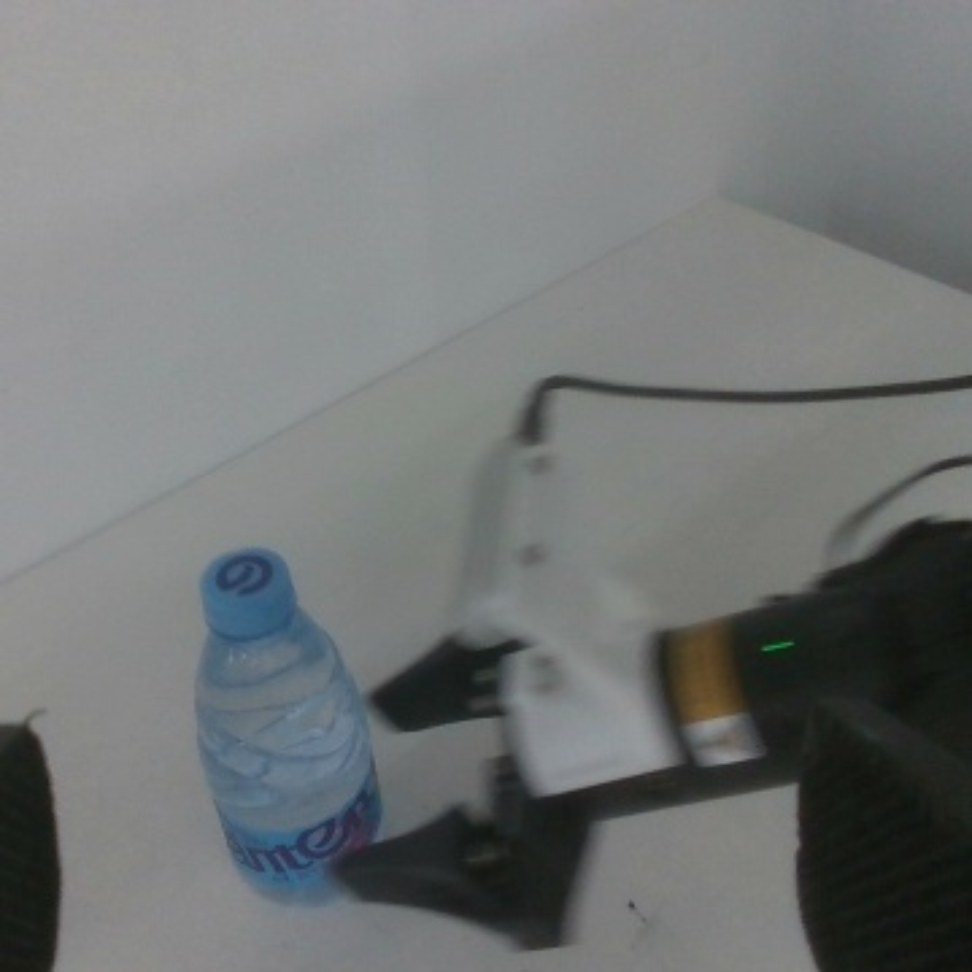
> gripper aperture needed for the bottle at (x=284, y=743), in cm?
Approx. 6.5 centimetres
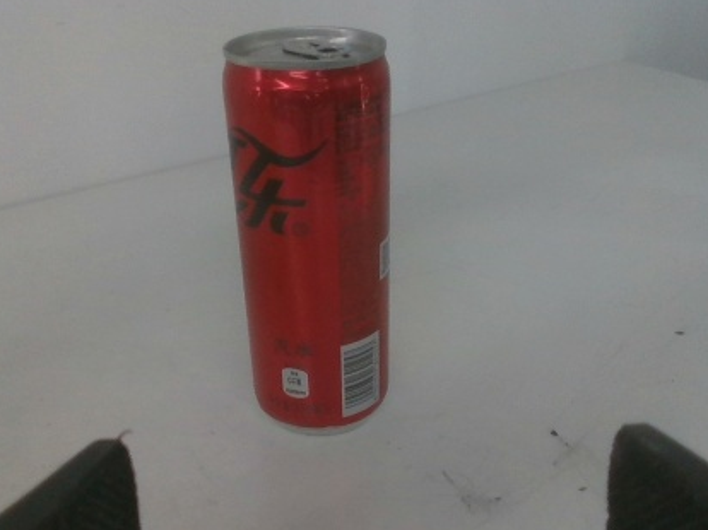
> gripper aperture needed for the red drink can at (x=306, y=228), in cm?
Approx. 5.4 centimetres
